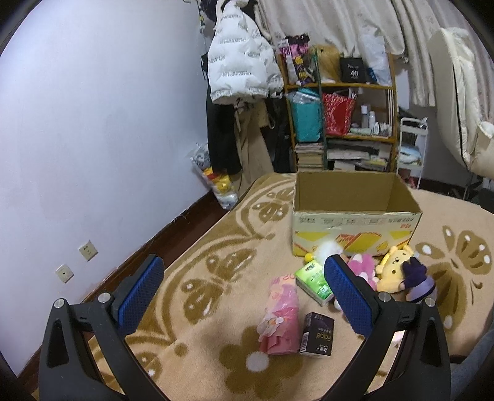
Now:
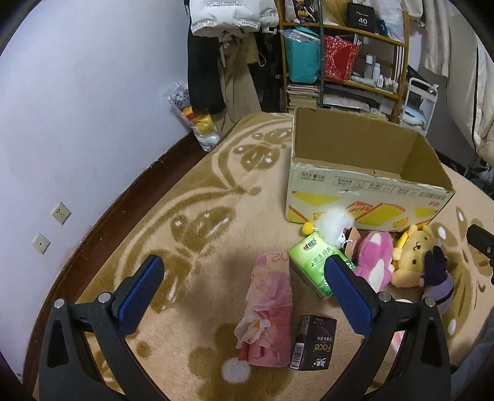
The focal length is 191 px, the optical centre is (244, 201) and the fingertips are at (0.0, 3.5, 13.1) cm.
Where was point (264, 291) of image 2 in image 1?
[278, 299]
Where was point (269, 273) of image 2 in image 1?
[282, 287]
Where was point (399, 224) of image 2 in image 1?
[381, 247]
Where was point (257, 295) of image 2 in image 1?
[273, 302]
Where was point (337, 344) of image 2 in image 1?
[336, 338]
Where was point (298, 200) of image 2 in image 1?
[300, 238]
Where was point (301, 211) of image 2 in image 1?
[303, 246]
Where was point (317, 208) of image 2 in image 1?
[314, 242]
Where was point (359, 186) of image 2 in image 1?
[339, 222]
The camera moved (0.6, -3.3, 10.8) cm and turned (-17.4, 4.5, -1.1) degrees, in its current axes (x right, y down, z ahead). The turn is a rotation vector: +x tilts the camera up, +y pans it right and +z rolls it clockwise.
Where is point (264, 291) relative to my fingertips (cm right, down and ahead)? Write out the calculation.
In image 1: (278, 299)
Lens distortion: too large to triangulate
Depth ~ 19.1 cm
Right of the camera ~ 2.2 cm
Down from the camera ~ 9.9 cm
Offset = (right, down, depth) - fingertips = (2.2, 9.9, 19.1) - (0.0, 3.5, 13.1) = (2.2, 6.4, 6.0) cm
Between the fingers? no
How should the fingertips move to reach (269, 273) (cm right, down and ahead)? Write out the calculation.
In image 1: (282, 287)
Lens distortion: too large to triangulate
Depth ~ 20.3 cm
Right of the camera ~ 2.8 cm
Down from the camera ~ 8.1 cm
Offset = (right, down, depth) - fingertips = (2.8, 8.1, 20.3) - (0.0, 3.5, 13.1) = (2.8, 4.6, 7.2) cm
Between the fingers? no
